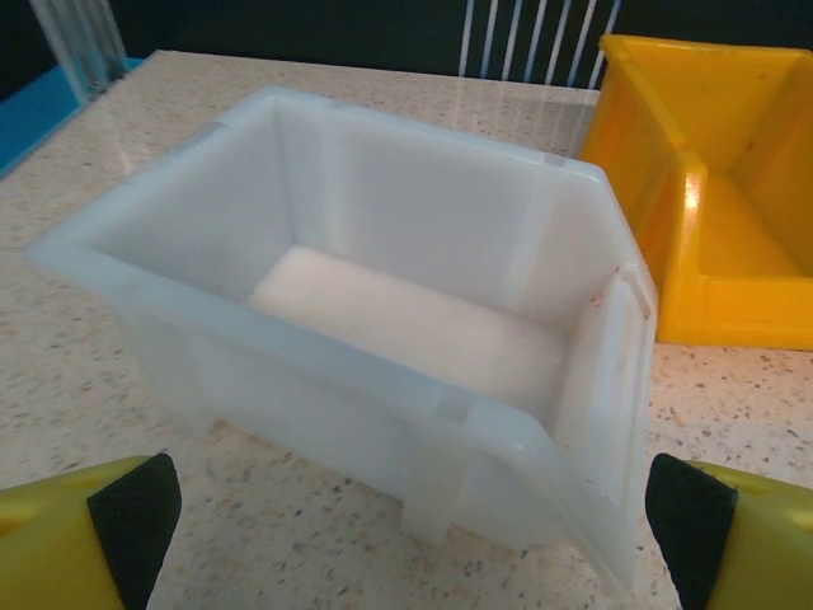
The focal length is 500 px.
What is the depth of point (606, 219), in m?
0.18
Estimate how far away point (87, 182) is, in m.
0.29
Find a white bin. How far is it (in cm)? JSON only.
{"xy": [450, 352], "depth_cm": 21.5}
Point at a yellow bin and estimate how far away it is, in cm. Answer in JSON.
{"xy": [701, 134], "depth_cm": 30.4}
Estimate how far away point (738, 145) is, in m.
0.31
